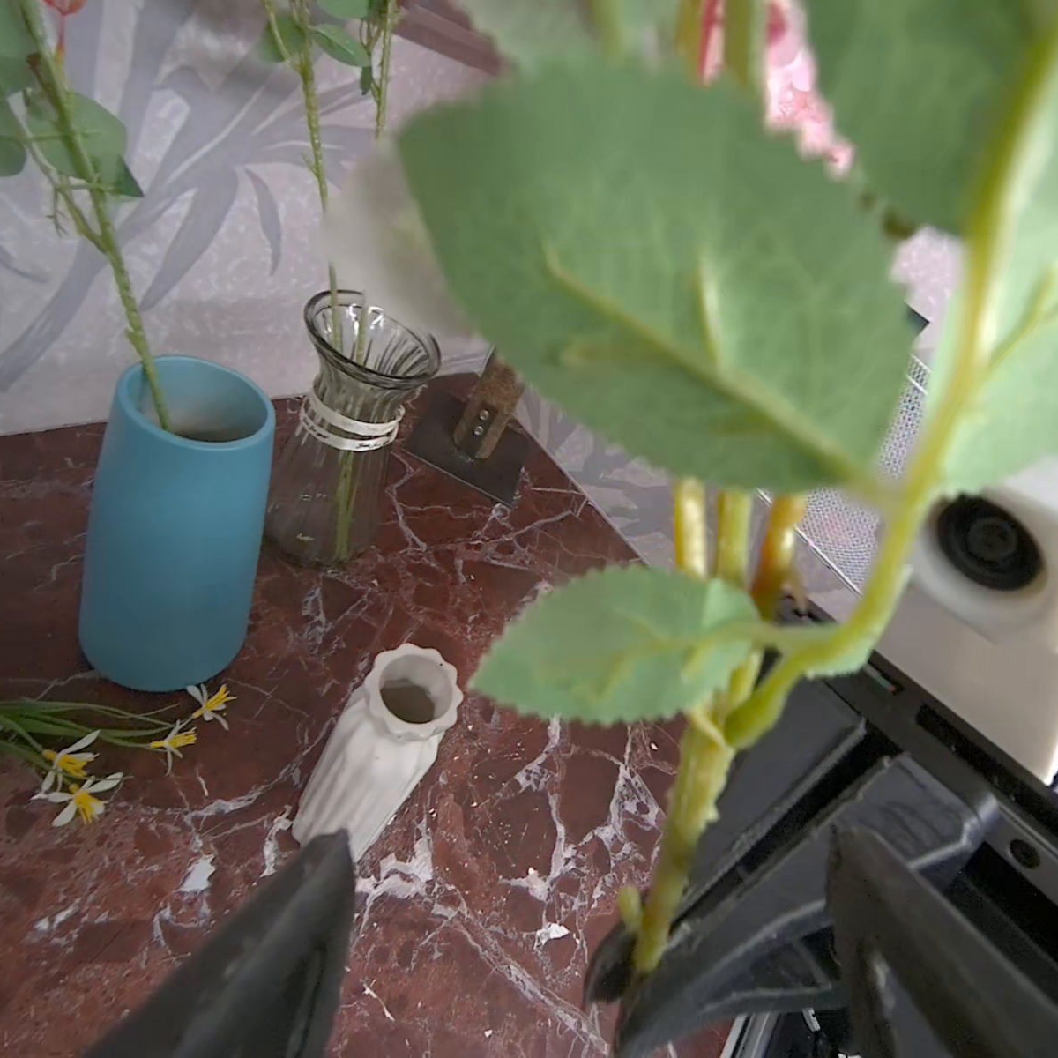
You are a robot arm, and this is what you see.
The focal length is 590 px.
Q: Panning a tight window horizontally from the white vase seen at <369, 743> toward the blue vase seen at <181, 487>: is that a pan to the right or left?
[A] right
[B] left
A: [B]
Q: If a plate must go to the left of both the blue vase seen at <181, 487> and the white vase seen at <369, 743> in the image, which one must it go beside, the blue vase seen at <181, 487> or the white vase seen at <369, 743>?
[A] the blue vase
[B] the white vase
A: [A]
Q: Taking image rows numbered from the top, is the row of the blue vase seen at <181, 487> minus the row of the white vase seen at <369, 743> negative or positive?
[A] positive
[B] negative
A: [B]
